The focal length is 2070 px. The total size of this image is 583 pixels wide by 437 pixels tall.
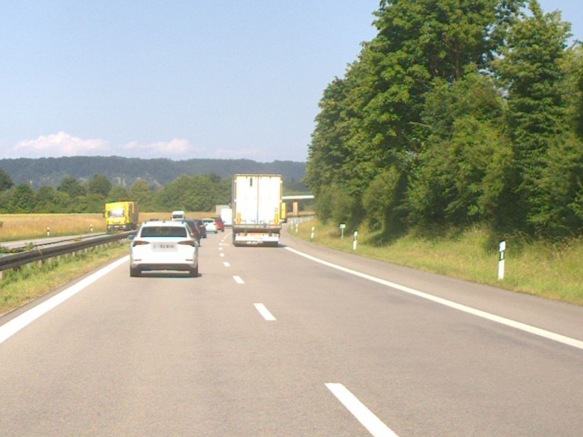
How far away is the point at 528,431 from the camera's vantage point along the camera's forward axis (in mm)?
15120

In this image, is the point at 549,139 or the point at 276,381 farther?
the point at 549,139

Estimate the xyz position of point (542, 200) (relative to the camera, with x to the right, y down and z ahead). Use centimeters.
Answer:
(884, -63, 7323)

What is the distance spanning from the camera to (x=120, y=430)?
579 inches

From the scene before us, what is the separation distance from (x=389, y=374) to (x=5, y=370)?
3763 millimetres

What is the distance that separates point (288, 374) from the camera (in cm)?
2001

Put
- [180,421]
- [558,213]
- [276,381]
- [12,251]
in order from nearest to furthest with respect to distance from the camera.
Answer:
[180,421] → [276,381] → [12,251] → [558,213]

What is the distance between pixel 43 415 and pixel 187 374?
417 cm

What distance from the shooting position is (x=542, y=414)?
54.0 feet

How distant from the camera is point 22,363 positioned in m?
21.1

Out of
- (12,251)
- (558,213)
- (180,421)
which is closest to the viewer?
(180,421)

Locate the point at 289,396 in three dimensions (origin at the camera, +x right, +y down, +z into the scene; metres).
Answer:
(-0.02, 1.52, 17.78)

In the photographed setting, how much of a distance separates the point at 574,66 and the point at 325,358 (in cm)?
4673

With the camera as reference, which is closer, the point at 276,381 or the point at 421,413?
the point at 421,413

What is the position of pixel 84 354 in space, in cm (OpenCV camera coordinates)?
(-228, 149, 2271)

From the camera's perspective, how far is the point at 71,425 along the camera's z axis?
15133 mm

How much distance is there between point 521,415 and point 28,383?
4.75 metres

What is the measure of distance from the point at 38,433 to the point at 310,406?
118 inches

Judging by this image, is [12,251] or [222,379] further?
[12,251]

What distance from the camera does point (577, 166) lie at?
64.5m

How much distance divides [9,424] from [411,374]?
6.25m

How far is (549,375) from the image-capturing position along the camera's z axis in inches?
807

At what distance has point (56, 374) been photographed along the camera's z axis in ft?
64.0
